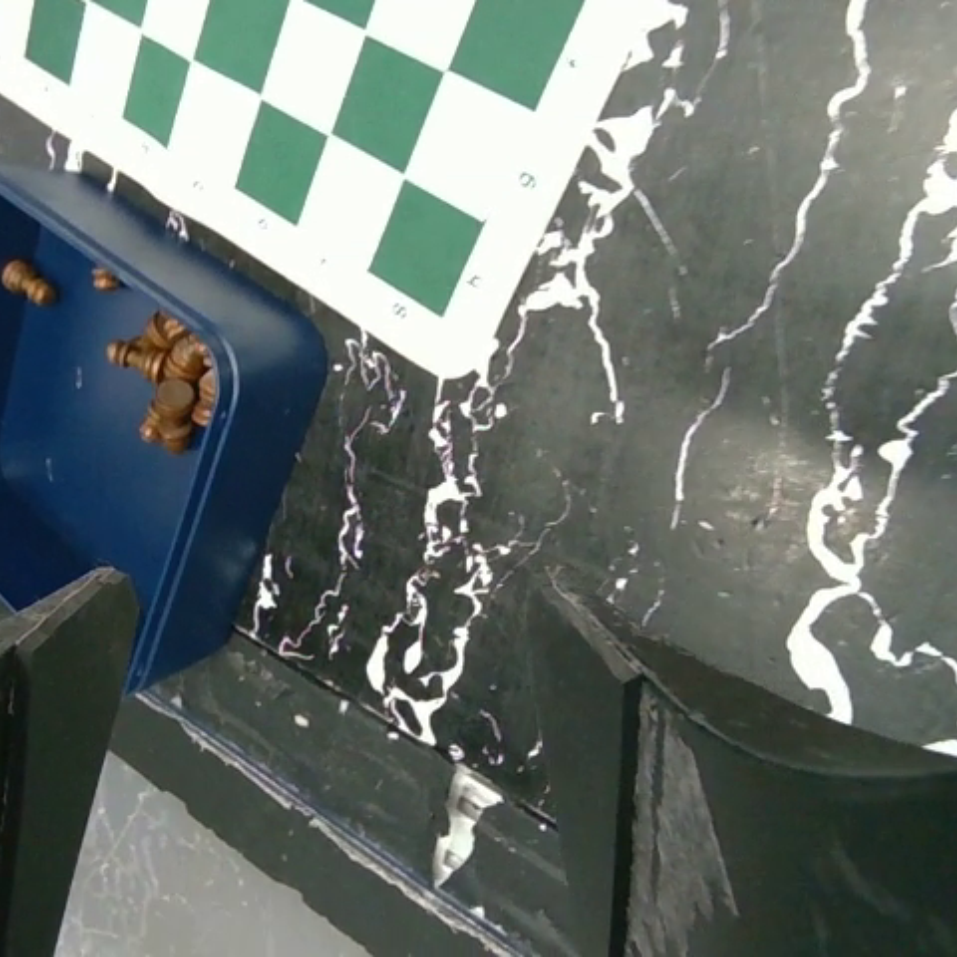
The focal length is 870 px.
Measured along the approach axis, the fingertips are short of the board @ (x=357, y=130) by 8.7 inches.
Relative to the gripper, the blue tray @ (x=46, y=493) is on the left.
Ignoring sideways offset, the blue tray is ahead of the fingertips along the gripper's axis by 8.6 inches.
